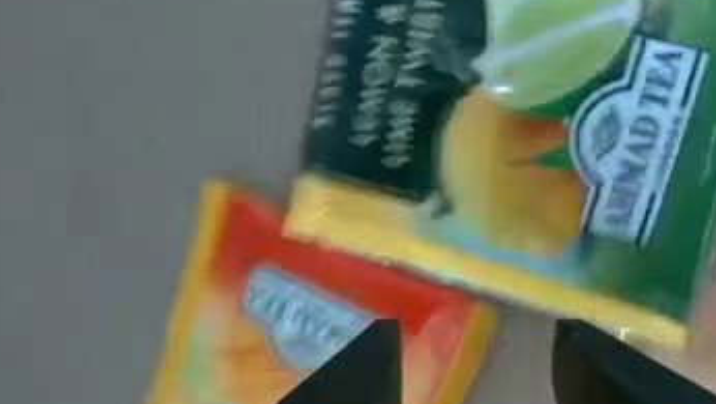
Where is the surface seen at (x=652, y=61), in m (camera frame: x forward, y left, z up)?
(0.109, -0.049, 0.024)

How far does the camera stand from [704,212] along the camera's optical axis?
10.9cm

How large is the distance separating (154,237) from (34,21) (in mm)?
56

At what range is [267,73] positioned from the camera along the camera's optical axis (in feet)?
0.462

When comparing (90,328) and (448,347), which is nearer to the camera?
(448,347)

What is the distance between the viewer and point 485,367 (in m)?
0.130

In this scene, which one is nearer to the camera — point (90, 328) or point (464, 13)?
point (464, 13)

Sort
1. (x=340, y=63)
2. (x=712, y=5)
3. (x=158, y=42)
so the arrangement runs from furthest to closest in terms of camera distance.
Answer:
1. (x=158, y=42)
2. (x=340, y=63)
3. (x=712, y=5)

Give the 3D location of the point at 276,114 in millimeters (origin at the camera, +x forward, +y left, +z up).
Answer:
(141, 16, 18)

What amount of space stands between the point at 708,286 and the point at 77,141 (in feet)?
0.451

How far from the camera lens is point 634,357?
8.5 centimetres

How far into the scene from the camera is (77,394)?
17.1 cm

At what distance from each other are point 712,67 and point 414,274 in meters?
0.064

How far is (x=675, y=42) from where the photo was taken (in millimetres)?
108

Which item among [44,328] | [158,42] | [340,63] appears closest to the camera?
[340,63]

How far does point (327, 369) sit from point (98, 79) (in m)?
0.102

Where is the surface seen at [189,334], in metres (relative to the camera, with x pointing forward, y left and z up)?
(0.154, 0.037, -0.030)

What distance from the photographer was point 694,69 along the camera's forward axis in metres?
0.107

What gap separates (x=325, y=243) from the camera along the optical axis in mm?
136

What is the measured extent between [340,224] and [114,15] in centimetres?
6.9

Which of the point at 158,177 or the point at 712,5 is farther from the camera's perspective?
the point at 158,177

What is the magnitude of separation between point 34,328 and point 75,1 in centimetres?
7.9

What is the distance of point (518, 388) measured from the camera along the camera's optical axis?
0.128m
